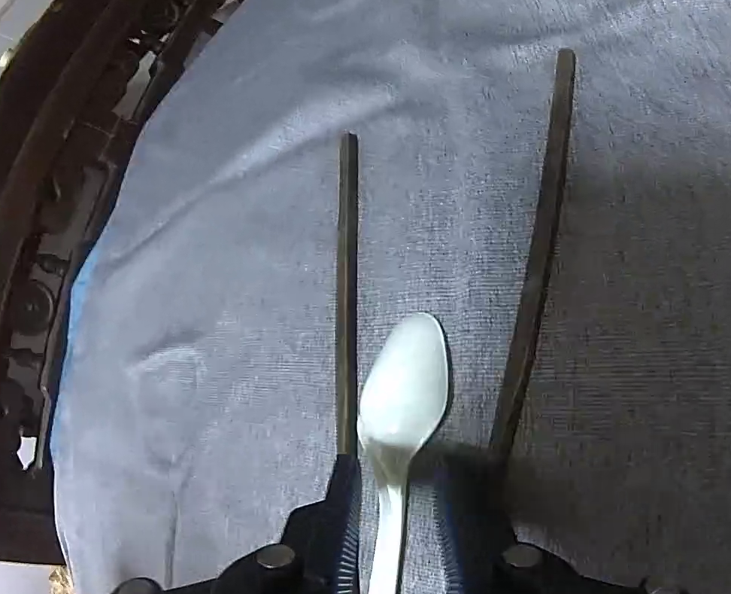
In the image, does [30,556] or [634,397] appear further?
[30,556]

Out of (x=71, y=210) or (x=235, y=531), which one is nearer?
(x=235, y=531)

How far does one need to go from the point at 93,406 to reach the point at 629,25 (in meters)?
0.378

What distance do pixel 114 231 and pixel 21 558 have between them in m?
0.375

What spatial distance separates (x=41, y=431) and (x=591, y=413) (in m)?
0.519

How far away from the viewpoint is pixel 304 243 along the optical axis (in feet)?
0.585

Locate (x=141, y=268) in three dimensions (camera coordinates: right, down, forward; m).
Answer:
(-0.158, -0.023, 0.298)

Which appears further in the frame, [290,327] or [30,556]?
[30,556]

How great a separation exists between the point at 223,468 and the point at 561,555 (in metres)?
0.133

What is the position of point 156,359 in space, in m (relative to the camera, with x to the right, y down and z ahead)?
(-0.116, 0.032, 0.237)

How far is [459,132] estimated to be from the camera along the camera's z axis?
0.145m

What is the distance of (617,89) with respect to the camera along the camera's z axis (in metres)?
0.112

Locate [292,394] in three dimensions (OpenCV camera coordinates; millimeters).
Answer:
(-25, 33, 156)

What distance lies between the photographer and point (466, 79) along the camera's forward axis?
0.151 meters

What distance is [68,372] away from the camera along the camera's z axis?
0.367 m

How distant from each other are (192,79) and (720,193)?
43.9 cm

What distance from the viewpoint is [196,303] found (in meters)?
0.223

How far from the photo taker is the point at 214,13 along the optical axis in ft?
1.950

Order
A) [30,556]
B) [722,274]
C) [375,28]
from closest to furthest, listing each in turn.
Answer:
[722,274]
[375,28]
[30,556]

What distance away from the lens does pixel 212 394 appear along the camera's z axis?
0.189 m

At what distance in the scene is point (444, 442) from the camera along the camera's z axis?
114 millimetres

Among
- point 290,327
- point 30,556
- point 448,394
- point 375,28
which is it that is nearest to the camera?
point 448,394

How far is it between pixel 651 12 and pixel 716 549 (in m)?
0.156
